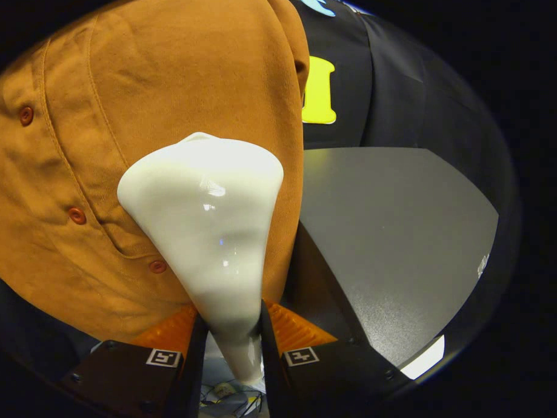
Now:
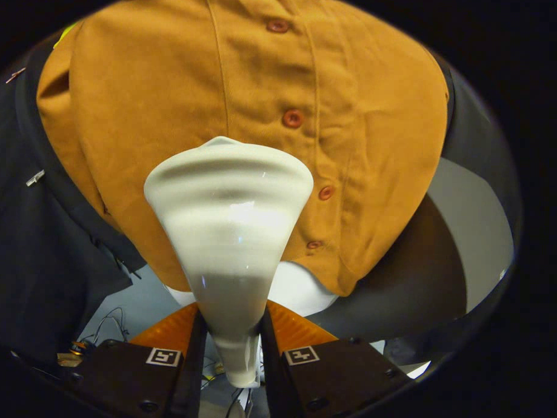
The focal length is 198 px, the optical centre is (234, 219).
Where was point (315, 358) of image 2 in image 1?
on the gripper
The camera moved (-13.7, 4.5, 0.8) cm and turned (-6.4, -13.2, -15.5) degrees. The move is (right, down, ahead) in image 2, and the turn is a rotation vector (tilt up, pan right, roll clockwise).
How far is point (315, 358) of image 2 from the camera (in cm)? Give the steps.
Match in image 1: it moves with the camera, so can't triangulate
Depth by eye ≈ 5.7 cm
